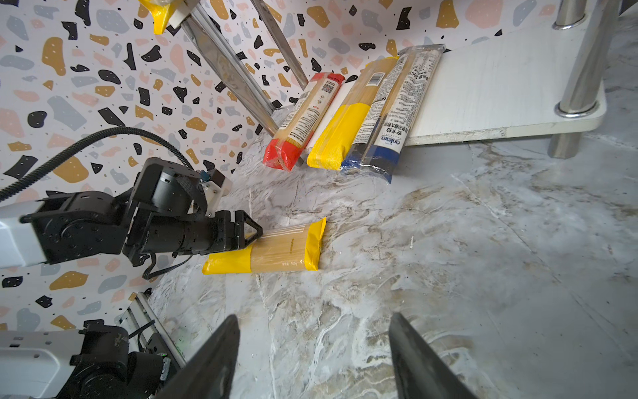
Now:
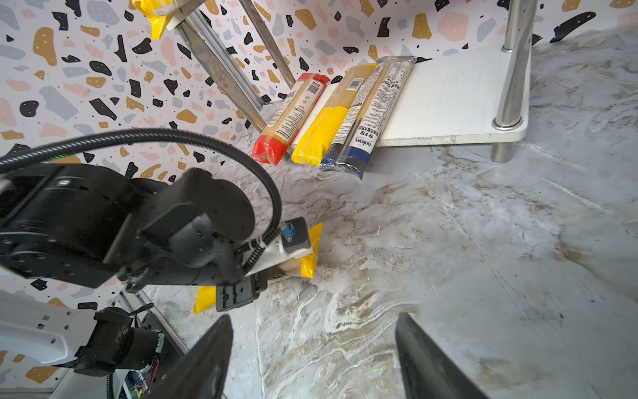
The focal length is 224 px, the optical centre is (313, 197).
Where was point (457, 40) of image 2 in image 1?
[488, 26]
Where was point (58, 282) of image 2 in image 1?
[64, 298]
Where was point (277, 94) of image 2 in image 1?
[288, 98]
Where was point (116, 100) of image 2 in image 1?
[124, 109]
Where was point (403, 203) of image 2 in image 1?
[439, 210]
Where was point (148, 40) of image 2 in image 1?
[157, 47]
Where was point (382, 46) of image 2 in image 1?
[402, 40]
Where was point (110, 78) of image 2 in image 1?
[119, 87]
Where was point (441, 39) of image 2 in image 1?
[470, 27]
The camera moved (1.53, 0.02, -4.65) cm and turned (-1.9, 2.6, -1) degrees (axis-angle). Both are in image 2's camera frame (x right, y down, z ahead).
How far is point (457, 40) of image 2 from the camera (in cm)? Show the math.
Match in image 1: (488, 26)
Lens distortion: small, but non-square pixels can throw off triangulation
Estimated depth: about 49.1 cm
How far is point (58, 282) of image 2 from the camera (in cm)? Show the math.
Match in image 1: (64, 298)
Lens distortion: small
With the camera's turn undone = (64, 298) rotated by (1.9, -2.6, 1) degrees = (42, 290)
Parallax in x = 42 - 58 = -16 px
Pixels from centre = 42 - 313 = -271 px
Depth = (focal length * move right - pixels from centre * move ahead) / parallax = (224 * 1.53 - (-271) * (-4.65)) / (-16) = (342.72 - 1260.15) / (-16) = -917.43 / (-16) = 57.3 cm
